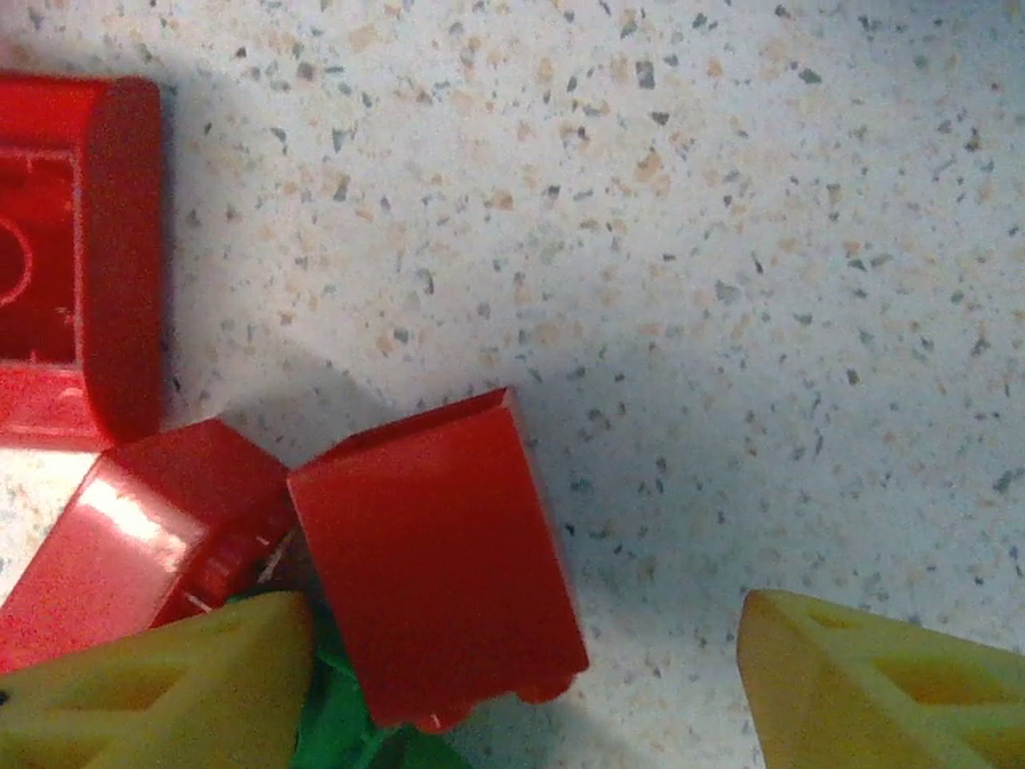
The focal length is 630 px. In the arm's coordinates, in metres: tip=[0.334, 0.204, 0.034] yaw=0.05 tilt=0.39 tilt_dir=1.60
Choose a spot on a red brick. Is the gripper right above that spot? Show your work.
Red brick: pixel (434, 579)
Where the gripper would land: (524, 623)
Error right in the image ≈ -0.013 m
Error up in the image ≈ 0.010 m
Image right, in the arm's axes = (cos(yaw), sin(yaw)) = (cos(0.05), sin(0.05)) = (0.999, 0.050)
Image up, in the arm's axes = (-sin(yaw), cos(yaw)) = (-0.050, 0.999)
Move = error right × image right + error up × image up = -0.013 × (0.999, 0.050) + 0.010 × (-0.050, 0.999) = (-0.013, 0.009) m
New position = tip + move = (0.334, 0.204) + (-0.013, 0.009) = (0.321, 0.213) m
Length of the move = √((-0.013)² + 0.009²) = 0.016 m
Lined up (within 0.02 m)? 0.016 < 0.02, so yes
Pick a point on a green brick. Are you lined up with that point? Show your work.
Green brick: pixel (345, 729)
Where the gripper would land: (524, 623)
Error right in the image ≈ -0.030 m
Error up in the image ≈ -0.022 m
Image right, in the arm's axes = (cos(yaw), sin(yaw)) = (cos(0.05), sin(0.05)) = (0.999, 0.050)
Image up, in the arm's axes = (-sin(yaw), cos(yaw)) = (-0.050, 0.999)
Move = error right × image right + error up × image up = -0.030 × (0.999, 0.050) + (-0.022) × (-0.050, 0.999) = (-0.029, -0.023) m
New position = tip + move = (0.334, 0.204) + (-0.029, -0.023) = (0.305, 0.181) m
Length of the move = √((-0.029)² + (-0.023)²) = 0.037 m
Lined up (within 0.02 m)? 0.037 ≥ 0.02, so no
